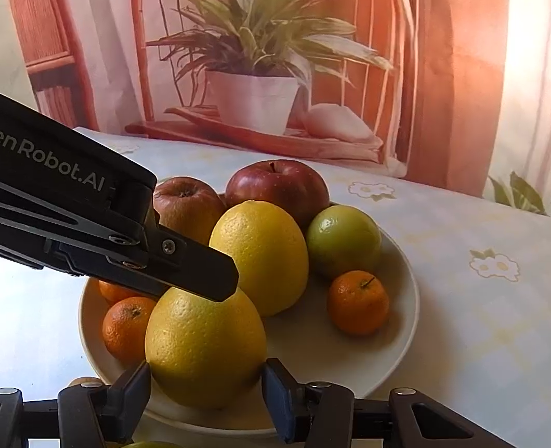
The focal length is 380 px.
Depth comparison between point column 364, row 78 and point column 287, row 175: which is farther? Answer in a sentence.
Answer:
Seen from the camera, of point column 364, row 78 and point column 287, row 175 the further one is point column 364, row 78.
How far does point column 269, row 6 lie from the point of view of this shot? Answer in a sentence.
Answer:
The scene depth at point column 269, row 6 is 43.1 centimeters.
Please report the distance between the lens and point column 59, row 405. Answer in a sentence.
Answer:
The depth of point column 59, row 405 is 7.4 centimeters.
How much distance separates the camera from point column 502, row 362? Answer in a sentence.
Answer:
Seen from the camera, point column 502, row 362 lies at a depth of 19.2 centimeters.
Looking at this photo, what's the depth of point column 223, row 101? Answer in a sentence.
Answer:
The photo places point column 223, row 101 at a depth of 54.2 centimeters.
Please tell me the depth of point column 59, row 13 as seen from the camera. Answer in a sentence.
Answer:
Along the camera's viewing axis, point column 59, row 13 is 54.0 centimeters out.
